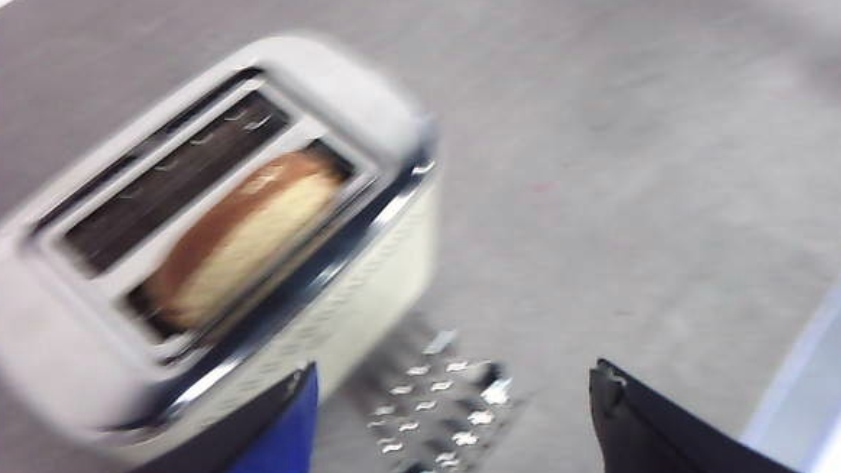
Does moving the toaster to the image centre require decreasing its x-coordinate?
no
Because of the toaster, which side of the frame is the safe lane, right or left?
right
